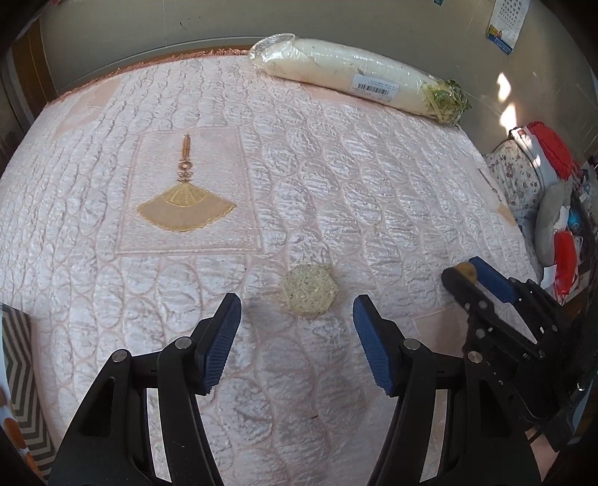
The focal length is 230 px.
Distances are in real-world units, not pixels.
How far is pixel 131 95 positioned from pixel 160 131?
0.129m

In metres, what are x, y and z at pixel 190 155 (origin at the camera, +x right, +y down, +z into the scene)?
(-0.089, -0.075, 0.171)

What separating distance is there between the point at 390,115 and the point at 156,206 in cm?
28.9

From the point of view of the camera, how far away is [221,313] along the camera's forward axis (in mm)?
97

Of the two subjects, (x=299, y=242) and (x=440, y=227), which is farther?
(x=440, y=227)

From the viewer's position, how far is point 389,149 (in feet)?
0.714

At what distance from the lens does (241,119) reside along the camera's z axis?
0.200 meters

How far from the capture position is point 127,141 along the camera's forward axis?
169 mm

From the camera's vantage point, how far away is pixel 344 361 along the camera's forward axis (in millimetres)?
125

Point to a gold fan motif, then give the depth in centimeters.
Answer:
(185, 209), 14.9 centimeters

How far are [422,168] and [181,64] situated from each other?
382 mm

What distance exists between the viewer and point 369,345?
3.56 inches

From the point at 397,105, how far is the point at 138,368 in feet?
1.178

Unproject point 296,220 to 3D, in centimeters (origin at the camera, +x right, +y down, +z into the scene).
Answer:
(0.1, -1.7, 16.1)

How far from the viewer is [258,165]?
17.7 centimetres

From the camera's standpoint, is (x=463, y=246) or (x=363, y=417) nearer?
(x=363, y=417)

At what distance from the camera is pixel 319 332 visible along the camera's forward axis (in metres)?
0.131

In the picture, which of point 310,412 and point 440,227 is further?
point 440,227
